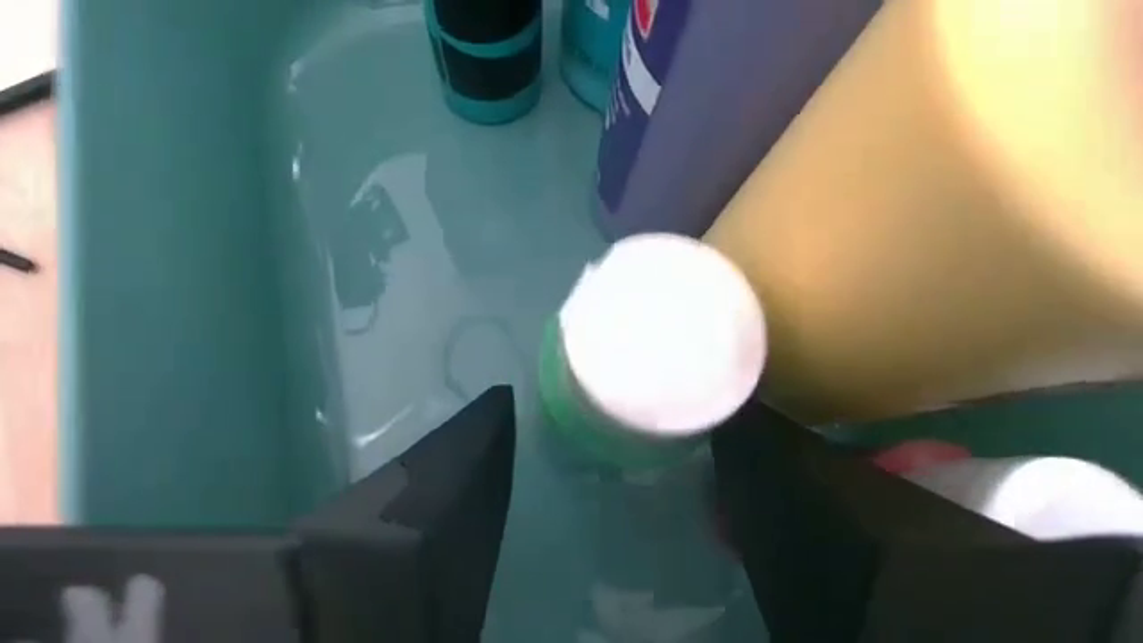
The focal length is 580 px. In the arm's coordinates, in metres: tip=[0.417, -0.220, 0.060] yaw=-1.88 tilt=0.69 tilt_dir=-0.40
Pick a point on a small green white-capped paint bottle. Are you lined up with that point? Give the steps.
Small green white-capped paint bottle: pixel (652, 359)
Spot straight below the gripper: (623, 423)
Gap right in the picture ≈ -0.002 m
Gap up in the picture ≈ 0.004 m
Picture right, in the arm's axes = (cos(yaw), sin(yaw)) = (cos(-1.88), sin(-1.88)) = (-0.304, -0.953)
Picture up, in the arm's axes = (-sin(yaw), cos(yaw)) = (0.953, -0.304)
Move = gap right * picture right + gap up * picture up = -0.002 * (-0.304, -0.953) + 0.004 * (0.953, -0.304) = (0.004, 0.001) m
New position = tip + move = (0.417, -0.220) + (0.004, 0.001) = (0.421, -0.219) m
Length of the move = sqrt(0.004^2 + 0.001^2) = 0.004 m
Lined up (within 0.02 m)? 0.004 < 0.02, so yes
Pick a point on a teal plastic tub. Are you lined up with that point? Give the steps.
Teal plastic tub: pixel (181, 268)
Spot straight below the gripper: (623, 423)
Gap right in the picture ≈ -0.093 m
Gap up in the picture ≈ 0.034 m
Picture right, in the arm's axes = (cos(yaw), sin(yaw)) = (cos(-1.88), sin(-1.88)) = (-0.304, -0.953)
Picture up, in the arm's axes = (-sin(yaw), cos(yaw)) = (0.953, -0.304)
Move = gap right * picture right + gap up * picture up = -0.093 * (-0.304, -0.953) + 0.034 * (0.953, -0.304) = (0.061, 0.078) m
New position = tip + move = (0.417, -0.220) + (0.061, 0.078) = (0.478, -0.142) m
Length of the move = sqrt(0.061^2 + 0.078^2) = 0.099 m
Lined up (within 0.02 m)? 0.099 >= 0.02, so no
